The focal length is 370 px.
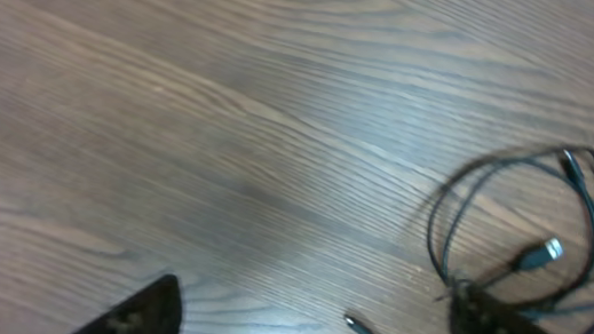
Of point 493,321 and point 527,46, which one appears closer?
point 493,321

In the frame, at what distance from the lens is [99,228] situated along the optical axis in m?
0.328

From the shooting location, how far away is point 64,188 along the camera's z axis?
32.6 centimetres

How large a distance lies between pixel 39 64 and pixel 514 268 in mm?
445

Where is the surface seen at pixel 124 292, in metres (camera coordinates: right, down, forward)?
(-0.149, 0.109, 0.331)

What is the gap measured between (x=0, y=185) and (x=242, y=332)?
9.44 inches

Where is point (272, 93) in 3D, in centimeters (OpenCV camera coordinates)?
(-2.0, -6.2, 31.6)

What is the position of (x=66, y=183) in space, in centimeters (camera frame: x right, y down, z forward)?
(-19.4, 1.4, 32.5)

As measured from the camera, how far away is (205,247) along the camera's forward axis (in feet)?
1.073

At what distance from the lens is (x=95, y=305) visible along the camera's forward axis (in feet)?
1.093

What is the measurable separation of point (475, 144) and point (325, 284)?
0.590 ft

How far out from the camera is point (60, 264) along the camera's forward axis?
331 mm

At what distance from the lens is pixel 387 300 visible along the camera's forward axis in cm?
32.7

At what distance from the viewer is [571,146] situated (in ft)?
1.029

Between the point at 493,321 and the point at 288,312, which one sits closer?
the point at 493,321

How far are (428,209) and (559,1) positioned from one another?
0.214 m

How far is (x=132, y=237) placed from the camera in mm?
328

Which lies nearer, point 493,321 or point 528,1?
point 493,321

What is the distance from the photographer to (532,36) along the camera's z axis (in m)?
0.308

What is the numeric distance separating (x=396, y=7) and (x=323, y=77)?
8.6 centimetres

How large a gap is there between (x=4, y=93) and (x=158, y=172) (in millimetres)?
142
